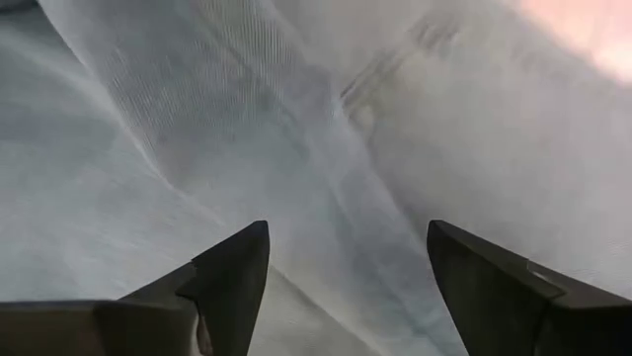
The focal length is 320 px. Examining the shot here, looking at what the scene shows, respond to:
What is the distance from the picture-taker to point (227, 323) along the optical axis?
6.9 cm

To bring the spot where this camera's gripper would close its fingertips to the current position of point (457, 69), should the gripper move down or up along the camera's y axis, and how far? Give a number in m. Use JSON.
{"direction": "up", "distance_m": 0.087}

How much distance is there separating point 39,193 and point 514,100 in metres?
0.279

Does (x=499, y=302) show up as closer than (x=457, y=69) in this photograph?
Yes

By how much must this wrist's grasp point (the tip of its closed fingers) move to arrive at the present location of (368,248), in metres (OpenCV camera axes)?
(0.018, 0.018, 0.068)

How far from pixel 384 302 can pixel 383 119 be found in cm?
10.4

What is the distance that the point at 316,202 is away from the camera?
0.593ft

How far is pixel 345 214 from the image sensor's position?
180mm

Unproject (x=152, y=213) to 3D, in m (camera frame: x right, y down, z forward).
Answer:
(-0.092, 0.018, 0.176)

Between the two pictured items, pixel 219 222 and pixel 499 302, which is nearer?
pixel 499 302

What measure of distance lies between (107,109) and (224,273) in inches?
6.38

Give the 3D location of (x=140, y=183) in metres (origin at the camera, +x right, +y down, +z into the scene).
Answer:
(-0.099, 0.001, 0.177)

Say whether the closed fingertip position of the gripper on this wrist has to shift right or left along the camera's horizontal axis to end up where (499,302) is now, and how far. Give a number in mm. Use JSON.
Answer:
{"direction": "right", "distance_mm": 29}

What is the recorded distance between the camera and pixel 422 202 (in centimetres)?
18.5

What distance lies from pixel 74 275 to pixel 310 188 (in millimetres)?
134

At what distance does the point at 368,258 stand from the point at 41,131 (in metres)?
0.196

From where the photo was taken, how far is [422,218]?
183mm

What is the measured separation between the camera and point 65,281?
0.551 feet

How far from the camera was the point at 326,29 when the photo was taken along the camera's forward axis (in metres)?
0.192

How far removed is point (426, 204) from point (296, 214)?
75 millimetres

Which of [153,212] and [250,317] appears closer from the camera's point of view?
[250,317]

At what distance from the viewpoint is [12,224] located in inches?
6.69

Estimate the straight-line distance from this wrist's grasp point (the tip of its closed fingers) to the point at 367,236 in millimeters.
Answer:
72

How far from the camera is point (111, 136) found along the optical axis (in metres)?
0.179

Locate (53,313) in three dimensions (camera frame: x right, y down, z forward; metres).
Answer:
(-0.030, 0.015, 0.036)
